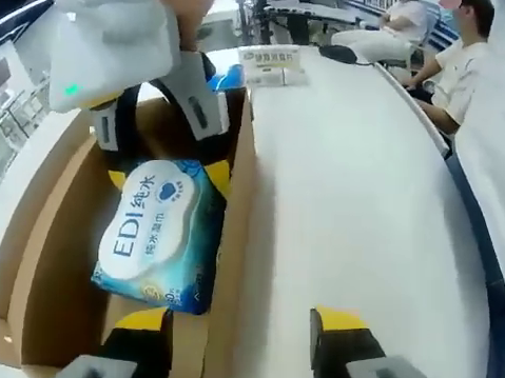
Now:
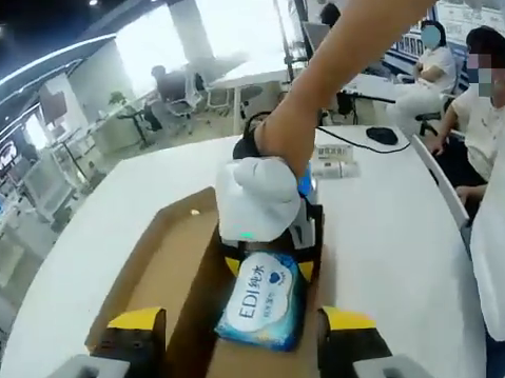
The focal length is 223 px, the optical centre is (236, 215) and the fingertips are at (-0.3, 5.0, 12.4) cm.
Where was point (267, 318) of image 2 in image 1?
[151, 255]
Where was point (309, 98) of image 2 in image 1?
out of view
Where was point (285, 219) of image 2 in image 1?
[144, 58]
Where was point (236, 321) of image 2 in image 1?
[110, 263]
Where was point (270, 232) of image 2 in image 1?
[107, 71]
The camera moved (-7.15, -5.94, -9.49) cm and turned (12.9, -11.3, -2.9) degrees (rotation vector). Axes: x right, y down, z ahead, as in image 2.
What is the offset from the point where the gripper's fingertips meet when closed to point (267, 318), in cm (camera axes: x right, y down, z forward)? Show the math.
Same point in image 1: (151, 255)
Lens distortion: too large to triangulate
Depth ≈ 24.2 cm
Right of the camera ≈ 3.6 cm
Down from the camera ≈ 12.1 cm
Offset = (right, down, depth) − fingertips = (3.6, 12.1, 24.2) − (-0.3, 5.0, 12.4) = (3.9, 7.1, 11.8) cm
Would the fingertips close on that exact spot? no
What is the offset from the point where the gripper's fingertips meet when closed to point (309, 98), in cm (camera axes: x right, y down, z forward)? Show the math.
Same point in image 1: out of view, so can't triangulate
Depth ≈ 19.4 cm
Right of the camera ≈ 7.3 cm
Down from the camera ≈ -11.8 cm
Offset = (right, down, depth) − fingertips = (7.3, -11.8, 19.4) − (-0.3, 5.0, 12.4) = (7.6, -16.8, 7.0) cm
Would the fingertips close on that exact spot? no
